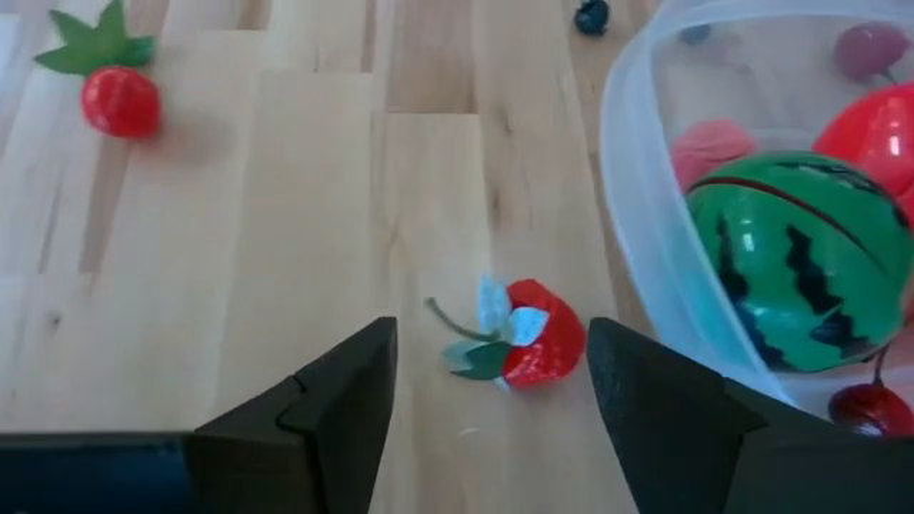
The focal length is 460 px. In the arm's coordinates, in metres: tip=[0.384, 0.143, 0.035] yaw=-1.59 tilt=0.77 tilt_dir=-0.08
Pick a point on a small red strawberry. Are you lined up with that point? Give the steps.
Small red strawberry: at (541, 340)
Going straight down, the gripper lands at: (489, 366)
Offset right in the picture ≈ 0.015 m
Offset up in the picture ≈ 0.006 m
Picture right, in the arm's axes = (cos(yaw), sin(yaw)) = (cos(-1.59), sin(-1.59)) = (-0.019, -1.000)
Picture up, in the arm's axes = (-sin(yaw), cos(yaw)) = (1.000, -0.019)
Move = offset right × picture right + offset up × picture up = 0.015 × (-0.019, -1.000) + 0.006 × (1.000, -0.019) = (0.006, -0.015) m
New position = tip + move = (0.384, 0.143) + (0.006, -0.015) = (0.390, 0.128) m
Length of the move = √(0.006² + (-0.015)²) = 0.016 m
Lined up (within 0.02 m)? 0.016 < 0.02, so yes
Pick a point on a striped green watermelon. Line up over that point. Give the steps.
Striped green watermelon: at (800, 271)
Going straight down, the gripper lands at: (489, 366)
Offset right in the picture ≈ 0.072 m
Offset up in the picture ≈ 0.015 m
Picture right, in the arm's axes = (cos(yaw), sin(yaw)) = (cos(-1.59), sin(-1.59)) = (-0.019, -1.000)
Picture up, in the arm's axes = (-sin(yaw), cos(yaw)) = (1.000, -0.019)
Move = offset right × picture right + offset up × picture up = 0.072 × (-0.019, -1.000) + 0.015 × (1.000, -0.019) = (0.014, -0.072) m
New position = tip + move = (0.384, 0.143) + (0.014, -0.072) = (0.398, 0.071) m
Length of the move = √(0.014² + (-0.072)²) = 0.073 m
Lined up to begin with (within 0.02 m)? 0.073 ≥ 0.02, so no
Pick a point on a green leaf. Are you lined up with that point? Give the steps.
Green leaf: at (97, 47)
Going straight down, the gripper lands at: (489, 366)
Offset right in the picture ≈ -0.150 m
Offset up in the picture ≈ 0.123 m
Picture right, in the arm's axes = (cos(yaw), sin(yaw)) = (cos(-1.59), sin(-1.59)) = (-0.019, -1.000)
Picture up, in the arm's axes = (-sin(yaw), cos(yaw)) = (1.000, -0.019)
Move = offset right × picture right + offset up × picture up = -0.150 × (-0.019, -1.000) + 0.123 × (1.000, -0.019) = (0.126, 0.148) m
New position = tip + move = (0.384, 0.143) + (0.126, 0.148) = (0.510, 0.291) m
Length of the move = √(0.126² + 0.148²) = 0.194 m
Lined up (within 0.02 m)? 0.194 ≥ 0.02, so no
